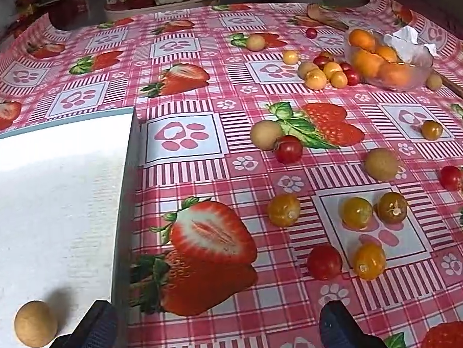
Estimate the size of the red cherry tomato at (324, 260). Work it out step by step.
True span: about 2.1 cm
Edge pixels: (324, 244), (324, 280)
Apparent span = 280 - 244 = 36 px
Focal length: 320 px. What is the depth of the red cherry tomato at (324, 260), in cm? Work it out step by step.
Depth = focal length * true span / apparent span = 320 * 2.1 / 36 = 18.7 cm
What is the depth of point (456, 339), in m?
0.144
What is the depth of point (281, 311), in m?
0.170
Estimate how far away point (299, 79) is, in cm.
34.4
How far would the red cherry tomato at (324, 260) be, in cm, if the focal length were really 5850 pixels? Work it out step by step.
Depth = focal length * true span / apparent span = 5850 * 2.1 / 36 = 341.2 cm
